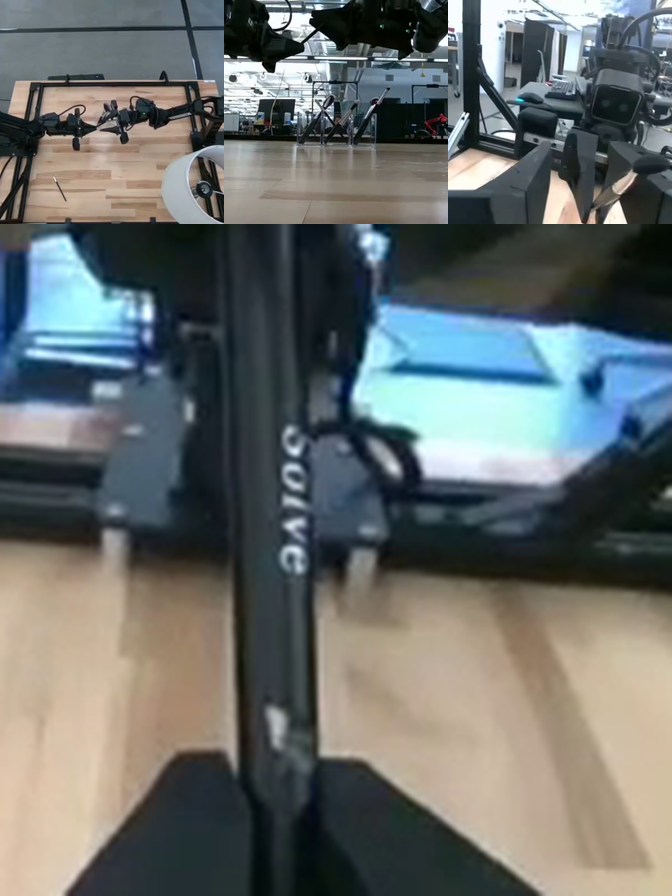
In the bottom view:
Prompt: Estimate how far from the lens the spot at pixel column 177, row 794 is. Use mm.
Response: About 97 mm.

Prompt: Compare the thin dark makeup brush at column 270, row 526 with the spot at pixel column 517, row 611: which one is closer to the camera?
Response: The thin dark makeup brush at column 270, row 526.

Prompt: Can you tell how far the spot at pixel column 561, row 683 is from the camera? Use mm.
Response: About 576 mm.

